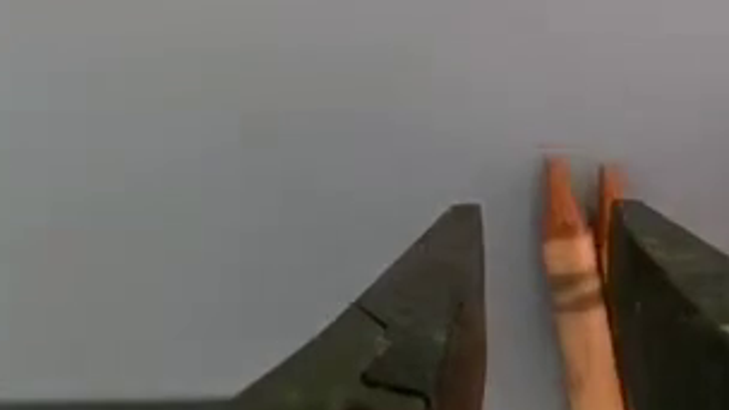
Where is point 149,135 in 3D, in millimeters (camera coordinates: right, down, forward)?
(-34, -11, 130)

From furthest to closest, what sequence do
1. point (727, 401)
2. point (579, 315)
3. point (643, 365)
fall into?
point (579, 315)
point (643, 365)
point (727, 401)

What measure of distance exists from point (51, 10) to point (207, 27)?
0.078 feet

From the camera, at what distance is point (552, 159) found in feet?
0.431

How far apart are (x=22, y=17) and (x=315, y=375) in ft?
0.300

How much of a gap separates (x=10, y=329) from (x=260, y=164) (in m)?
0.045

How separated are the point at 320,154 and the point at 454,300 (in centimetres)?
6.1

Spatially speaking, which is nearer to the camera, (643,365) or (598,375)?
(643,365)

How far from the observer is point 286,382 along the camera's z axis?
0.209 feet

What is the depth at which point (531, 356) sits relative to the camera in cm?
13.5

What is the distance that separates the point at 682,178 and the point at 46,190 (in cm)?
10.6

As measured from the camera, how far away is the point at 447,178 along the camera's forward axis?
13.2cm

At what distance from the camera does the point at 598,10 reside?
13.1cm

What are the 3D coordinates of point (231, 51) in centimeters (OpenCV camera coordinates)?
(-2.1, -2.5, 12.9)

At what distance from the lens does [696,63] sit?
0.133 meters

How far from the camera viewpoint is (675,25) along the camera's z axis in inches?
5.20

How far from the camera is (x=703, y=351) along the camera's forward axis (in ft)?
0.235

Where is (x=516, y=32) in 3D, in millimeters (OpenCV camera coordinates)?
(26, -30, 131)

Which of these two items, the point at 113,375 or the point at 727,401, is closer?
the point at 727,401

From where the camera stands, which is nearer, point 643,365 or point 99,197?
point 643,365

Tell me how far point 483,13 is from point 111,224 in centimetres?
6.9

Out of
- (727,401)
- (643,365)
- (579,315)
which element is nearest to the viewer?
(727,401)

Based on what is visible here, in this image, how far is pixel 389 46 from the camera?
0.428 ft
